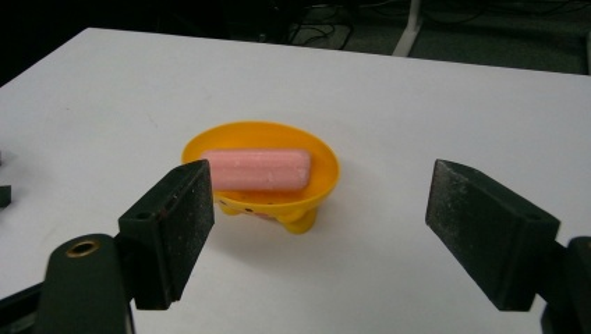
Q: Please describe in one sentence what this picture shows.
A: A pink, bar-shaped object rests in a small yellow dish with short feet on a white table, with the dark jaws of a gripper visible on either side.
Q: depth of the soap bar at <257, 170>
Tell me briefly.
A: About 0.198 m from the camera.
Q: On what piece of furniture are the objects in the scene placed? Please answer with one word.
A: Table
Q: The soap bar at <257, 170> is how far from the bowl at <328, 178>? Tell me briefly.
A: Roughly 0.051 m.
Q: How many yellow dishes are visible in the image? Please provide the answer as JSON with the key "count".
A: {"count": 1}
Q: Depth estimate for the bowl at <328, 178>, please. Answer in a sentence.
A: That's 0.215 m.
